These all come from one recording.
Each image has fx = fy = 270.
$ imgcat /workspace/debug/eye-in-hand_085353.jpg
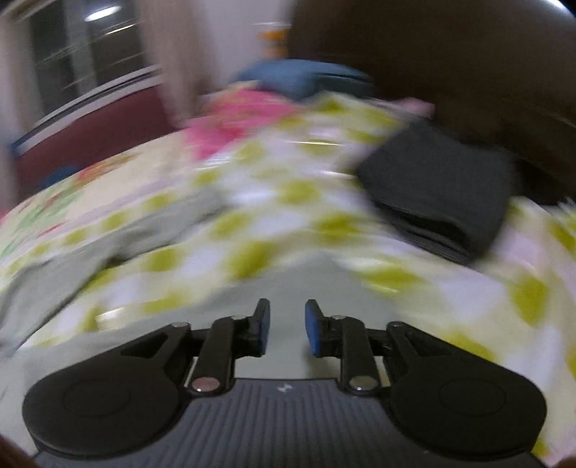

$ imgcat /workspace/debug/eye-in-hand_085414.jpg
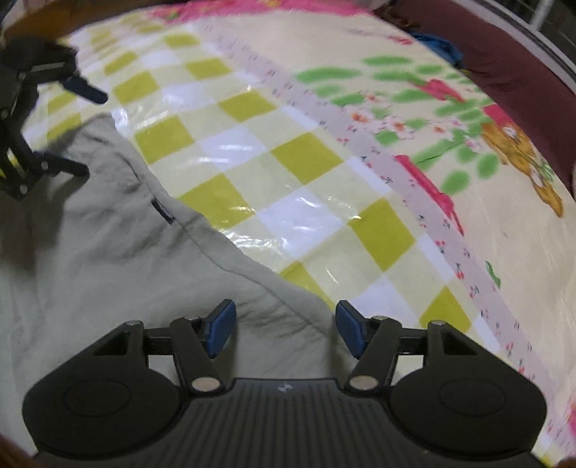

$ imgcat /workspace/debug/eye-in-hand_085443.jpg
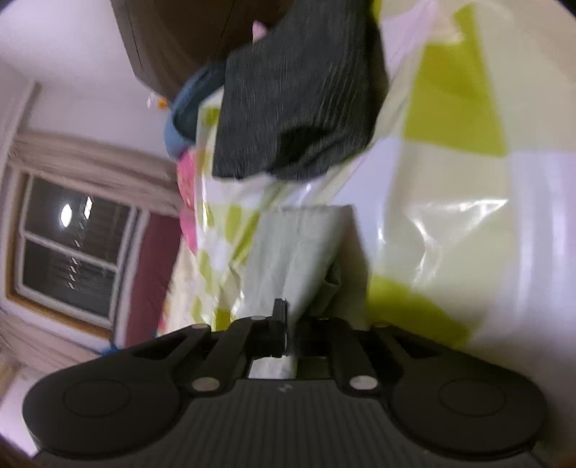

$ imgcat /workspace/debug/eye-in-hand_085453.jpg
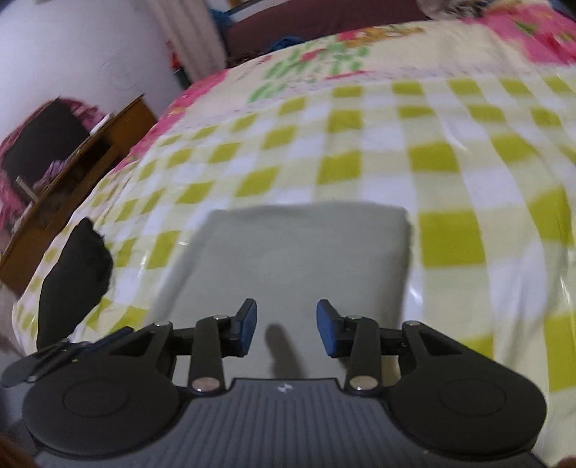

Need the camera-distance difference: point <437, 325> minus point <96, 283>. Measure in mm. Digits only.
-192
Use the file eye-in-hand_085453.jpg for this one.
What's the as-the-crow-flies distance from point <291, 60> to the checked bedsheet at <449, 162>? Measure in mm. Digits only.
799
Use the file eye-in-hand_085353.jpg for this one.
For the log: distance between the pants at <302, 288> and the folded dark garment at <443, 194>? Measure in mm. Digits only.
208
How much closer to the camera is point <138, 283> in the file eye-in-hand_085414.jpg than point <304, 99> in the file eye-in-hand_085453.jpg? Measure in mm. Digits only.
308
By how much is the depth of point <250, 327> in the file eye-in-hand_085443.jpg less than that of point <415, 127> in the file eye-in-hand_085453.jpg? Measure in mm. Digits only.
198
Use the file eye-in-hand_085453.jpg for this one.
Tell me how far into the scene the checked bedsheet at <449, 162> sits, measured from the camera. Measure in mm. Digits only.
234
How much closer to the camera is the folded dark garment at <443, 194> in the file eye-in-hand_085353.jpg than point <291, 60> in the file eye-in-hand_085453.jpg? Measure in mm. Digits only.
502
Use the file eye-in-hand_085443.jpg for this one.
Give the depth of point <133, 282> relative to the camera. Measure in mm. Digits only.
2121
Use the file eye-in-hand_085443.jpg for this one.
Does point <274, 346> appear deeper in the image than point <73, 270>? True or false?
False.
